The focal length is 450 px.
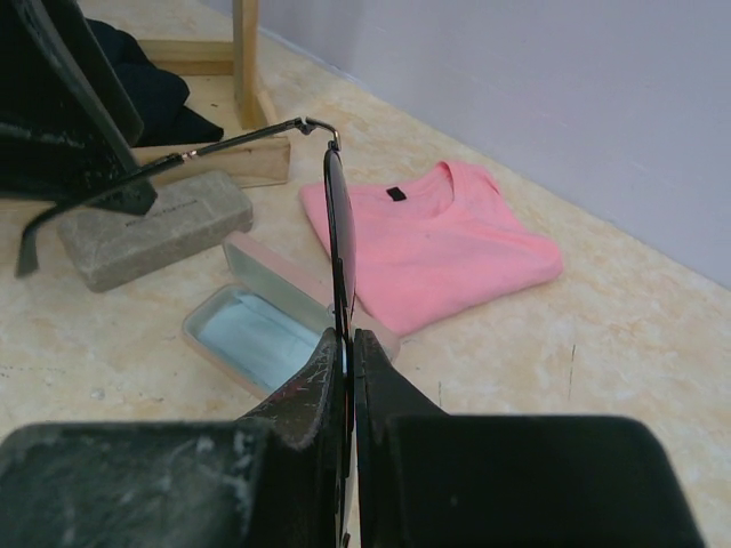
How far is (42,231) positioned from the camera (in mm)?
408

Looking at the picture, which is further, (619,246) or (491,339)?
(619,246)

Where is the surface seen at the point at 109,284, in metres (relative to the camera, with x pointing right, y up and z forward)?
(-0.220, -0.006, 0.381)

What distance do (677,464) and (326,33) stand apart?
69.1 centimetres

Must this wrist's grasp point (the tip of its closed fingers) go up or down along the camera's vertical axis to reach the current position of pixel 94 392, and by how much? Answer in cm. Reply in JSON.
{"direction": "down", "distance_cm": 6.6}

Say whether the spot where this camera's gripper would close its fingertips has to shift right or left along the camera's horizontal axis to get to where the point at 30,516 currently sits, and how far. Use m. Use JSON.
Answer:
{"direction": "left", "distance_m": 0.019}

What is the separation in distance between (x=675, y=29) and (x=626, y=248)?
0.826ft

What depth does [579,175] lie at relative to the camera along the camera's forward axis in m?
0.592

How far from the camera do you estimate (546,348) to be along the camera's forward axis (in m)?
0.449

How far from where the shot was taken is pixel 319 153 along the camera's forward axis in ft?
1.845

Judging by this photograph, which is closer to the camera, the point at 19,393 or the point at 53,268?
the point at 19,393

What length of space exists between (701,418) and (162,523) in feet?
1.808

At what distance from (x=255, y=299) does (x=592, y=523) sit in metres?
0.374

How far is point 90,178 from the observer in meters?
0.151

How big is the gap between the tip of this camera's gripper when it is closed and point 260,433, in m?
0.116

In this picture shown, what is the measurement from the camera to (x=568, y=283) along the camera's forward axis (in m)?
0.515

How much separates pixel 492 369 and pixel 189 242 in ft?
1.004

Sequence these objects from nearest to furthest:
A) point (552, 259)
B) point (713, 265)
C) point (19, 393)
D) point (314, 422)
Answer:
point (314, 422)
point (19, 393)
point (552, 259)
point (713, 265)

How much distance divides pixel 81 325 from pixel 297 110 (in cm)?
39.0

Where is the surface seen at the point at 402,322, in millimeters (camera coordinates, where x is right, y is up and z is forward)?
(34, -41, 413)

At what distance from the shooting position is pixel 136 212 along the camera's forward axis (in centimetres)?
17.0

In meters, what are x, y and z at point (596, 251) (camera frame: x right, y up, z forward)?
(0.292, 0.033, 0.562)

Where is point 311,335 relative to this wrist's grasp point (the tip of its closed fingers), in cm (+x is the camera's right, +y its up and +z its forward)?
(-4.2, -2.8, 22.7)

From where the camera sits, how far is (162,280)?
15.88 inches

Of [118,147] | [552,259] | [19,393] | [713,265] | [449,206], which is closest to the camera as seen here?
[118,147]

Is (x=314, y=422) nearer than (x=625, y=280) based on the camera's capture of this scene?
Yes

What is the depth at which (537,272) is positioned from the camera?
47.7 centimetres
